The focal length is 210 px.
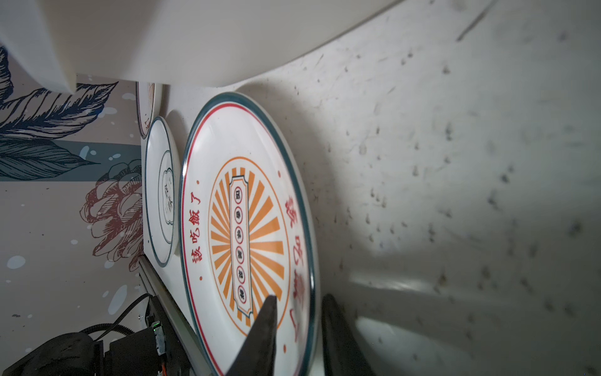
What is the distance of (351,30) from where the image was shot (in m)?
0.08

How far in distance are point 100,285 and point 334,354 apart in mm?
682

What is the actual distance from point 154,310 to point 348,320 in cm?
40.8

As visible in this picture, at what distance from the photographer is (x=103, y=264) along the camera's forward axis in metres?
0.51

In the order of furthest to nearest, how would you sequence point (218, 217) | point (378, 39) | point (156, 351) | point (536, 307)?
point (156, 351) > point (218, 217) > point (378, 39) > point (536, 307)

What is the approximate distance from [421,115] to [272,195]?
78mm

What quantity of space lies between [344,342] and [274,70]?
4.74 inches

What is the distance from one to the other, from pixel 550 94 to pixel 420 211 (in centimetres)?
3.8

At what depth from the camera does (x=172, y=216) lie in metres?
0.26

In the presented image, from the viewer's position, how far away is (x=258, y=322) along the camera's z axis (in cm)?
7.6

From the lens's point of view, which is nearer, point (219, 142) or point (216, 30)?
point (216, 30)

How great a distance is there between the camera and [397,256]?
7.3cm

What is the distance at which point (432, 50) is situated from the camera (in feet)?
0.20

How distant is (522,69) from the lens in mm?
50

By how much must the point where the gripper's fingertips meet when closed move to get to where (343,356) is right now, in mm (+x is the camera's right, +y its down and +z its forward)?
(14, -4, -33)

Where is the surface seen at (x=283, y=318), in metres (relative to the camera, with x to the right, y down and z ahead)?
(-0.008, 0.065, 0.110)

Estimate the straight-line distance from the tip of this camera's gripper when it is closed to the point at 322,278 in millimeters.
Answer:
16

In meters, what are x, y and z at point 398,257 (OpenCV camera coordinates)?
(0.034, 0.023, 0.073)

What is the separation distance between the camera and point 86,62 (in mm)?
71

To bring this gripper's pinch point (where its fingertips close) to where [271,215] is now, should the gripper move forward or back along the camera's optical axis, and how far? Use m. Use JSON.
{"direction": "forward", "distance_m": 0.024}

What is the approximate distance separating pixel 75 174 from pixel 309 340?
647 millimetres

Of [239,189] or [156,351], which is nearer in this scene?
[239,189]

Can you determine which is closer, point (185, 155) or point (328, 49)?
point (328, 49)

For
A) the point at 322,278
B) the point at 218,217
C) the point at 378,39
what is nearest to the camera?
the point at 378,39

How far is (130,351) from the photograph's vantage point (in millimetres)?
282

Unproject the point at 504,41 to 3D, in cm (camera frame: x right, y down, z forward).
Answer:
(5.0, -3.3, 5.1)

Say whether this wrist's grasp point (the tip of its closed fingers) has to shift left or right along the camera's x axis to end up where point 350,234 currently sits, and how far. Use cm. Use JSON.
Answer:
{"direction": "right", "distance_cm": 2.2}
